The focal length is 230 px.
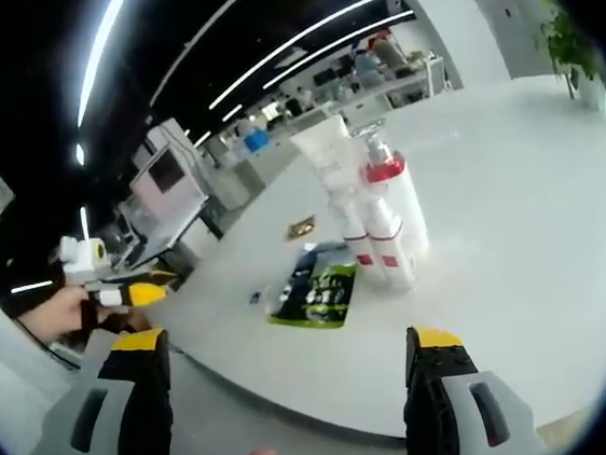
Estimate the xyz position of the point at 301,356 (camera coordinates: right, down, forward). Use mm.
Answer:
(0, 146, 230)

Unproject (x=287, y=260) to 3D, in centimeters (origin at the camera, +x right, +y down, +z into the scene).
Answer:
(-2.8, 6.0, 41.4)

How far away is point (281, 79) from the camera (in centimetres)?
415.2

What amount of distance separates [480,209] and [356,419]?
292 millimetres

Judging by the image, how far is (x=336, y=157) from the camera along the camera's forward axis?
0.222 meters

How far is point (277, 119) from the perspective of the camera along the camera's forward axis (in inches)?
178.54

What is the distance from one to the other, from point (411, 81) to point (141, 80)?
3.718m

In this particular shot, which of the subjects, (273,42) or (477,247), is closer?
(477,247)

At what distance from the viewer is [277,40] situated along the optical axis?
323.2 cm

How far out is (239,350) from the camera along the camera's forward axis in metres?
0.281

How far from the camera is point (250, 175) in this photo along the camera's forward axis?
3547 millimetres

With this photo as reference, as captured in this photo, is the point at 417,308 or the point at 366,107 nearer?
the point at 417,308

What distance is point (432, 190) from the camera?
0.338 m

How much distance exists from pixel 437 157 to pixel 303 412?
49.4 cm

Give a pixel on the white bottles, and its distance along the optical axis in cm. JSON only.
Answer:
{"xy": [375, 216], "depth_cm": 19.0}

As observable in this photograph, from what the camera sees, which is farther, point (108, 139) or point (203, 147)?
point (203, 147)

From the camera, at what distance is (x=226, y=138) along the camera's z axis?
179.38 inches

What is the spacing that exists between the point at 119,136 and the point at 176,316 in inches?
23.77
